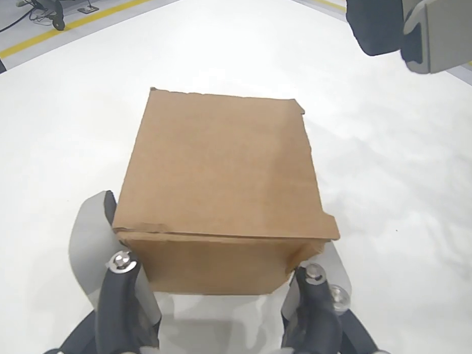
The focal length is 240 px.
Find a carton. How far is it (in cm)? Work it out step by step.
Location: (223, 176)
Opposite edges: (121, 188), (321, 203)
Size in the image = √((321 - 121)² + (203 - 188)²) = 201 px
Actual size ≈ 7.8 cm
Depth = focal length · actual size / size in the image = 240 · 7.8 / 201 = 9.3 cm
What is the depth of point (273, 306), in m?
0.15
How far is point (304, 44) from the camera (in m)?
0.35
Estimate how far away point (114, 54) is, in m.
0.28
